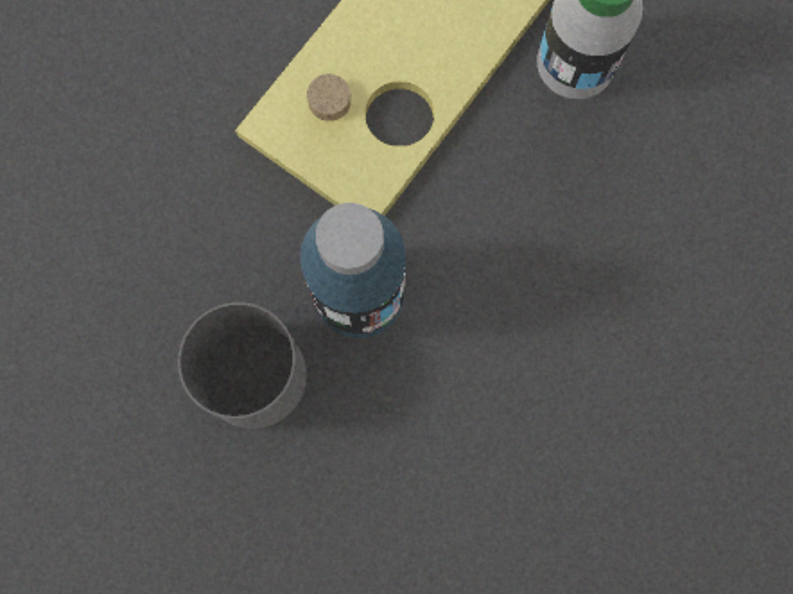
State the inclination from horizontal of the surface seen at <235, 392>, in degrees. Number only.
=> 0
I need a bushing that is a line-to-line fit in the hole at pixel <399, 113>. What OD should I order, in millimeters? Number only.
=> 40
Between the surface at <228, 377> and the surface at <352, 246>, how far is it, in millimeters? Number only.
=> 146
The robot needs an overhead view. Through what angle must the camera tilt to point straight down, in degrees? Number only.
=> 12
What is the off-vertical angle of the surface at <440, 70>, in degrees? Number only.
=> 90
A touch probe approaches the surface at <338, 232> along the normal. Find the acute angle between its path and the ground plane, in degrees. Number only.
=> 90
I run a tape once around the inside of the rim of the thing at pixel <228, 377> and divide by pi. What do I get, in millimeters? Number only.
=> 55
